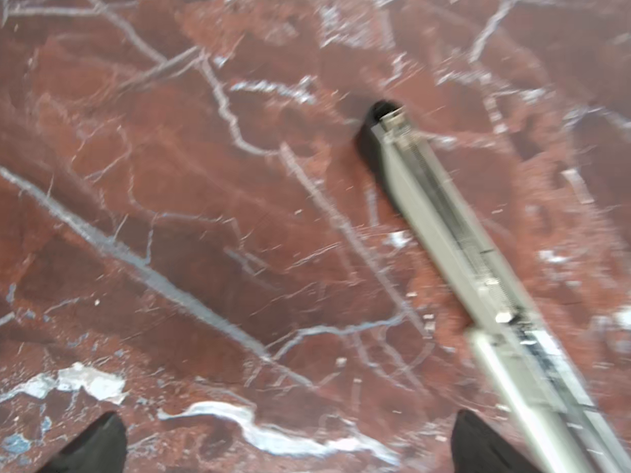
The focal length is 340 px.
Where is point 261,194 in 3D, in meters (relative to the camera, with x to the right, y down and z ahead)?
(-0.033, -0.023, 0.204)

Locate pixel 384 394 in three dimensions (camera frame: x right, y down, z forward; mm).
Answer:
(37, 82, 196)

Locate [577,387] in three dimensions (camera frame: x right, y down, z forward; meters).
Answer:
(0.141, 0.076, 0.199)

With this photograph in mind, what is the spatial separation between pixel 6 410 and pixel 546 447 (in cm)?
28.1

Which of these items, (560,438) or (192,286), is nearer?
(192,286)

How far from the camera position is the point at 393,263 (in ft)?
0.71

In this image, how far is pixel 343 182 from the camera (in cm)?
22.1

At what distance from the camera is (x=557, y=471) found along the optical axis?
207mm

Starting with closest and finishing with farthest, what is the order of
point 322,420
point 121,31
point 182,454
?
point 182,454 → point 322,420 → point 121,31

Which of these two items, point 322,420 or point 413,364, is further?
point 413,364

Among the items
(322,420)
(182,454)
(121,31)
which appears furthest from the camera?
(121,31)

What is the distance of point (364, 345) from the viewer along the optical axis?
0.655 feet

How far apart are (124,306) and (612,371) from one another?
30.3 centimetres

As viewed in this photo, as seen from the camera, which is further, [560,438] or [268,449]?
[560,438]

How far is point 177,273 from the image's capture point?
18.1cm

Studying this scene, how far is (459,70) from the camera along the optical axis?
0.27m

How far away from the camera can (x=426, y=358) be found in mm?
208

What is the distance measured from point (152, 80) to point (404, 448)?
247 millimetres

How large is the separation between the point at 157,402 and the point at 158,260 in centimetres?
6.7

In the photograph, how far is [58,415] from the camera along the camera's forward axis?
0.497ft

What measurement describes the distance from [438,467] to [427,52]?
10.15 inches

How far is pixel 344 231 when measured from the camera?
0.21 meters

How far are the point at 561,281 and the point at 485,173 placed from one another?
85 mm
